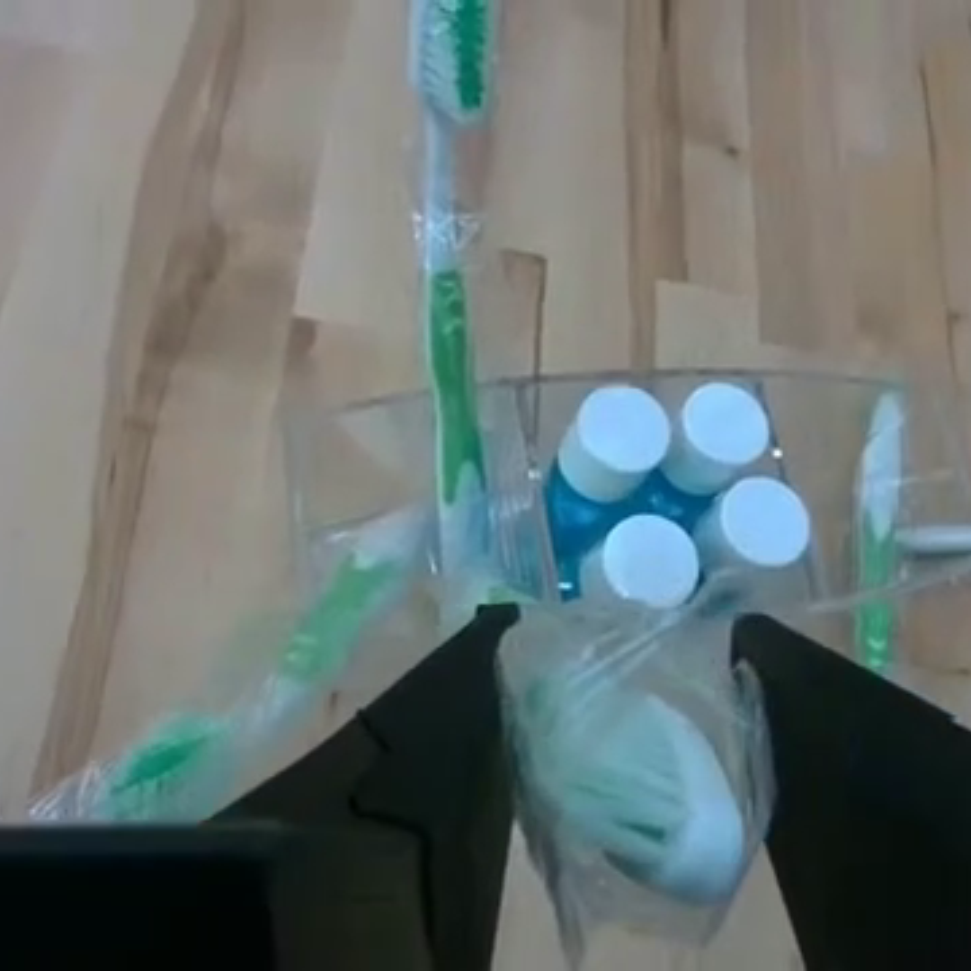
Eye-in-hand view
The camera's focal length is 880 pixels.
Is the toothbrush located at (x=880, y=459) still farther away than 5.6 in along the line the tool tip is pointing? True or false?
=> true
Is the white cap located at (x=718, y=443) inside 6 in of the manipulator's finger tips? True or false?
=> true
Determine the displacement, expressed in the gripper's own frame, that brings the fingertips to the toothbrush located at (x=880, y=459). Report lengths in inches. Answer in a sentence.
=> It's 4.5 in right, 1.8 in down and 8.7 in forward in the gripper's frame.
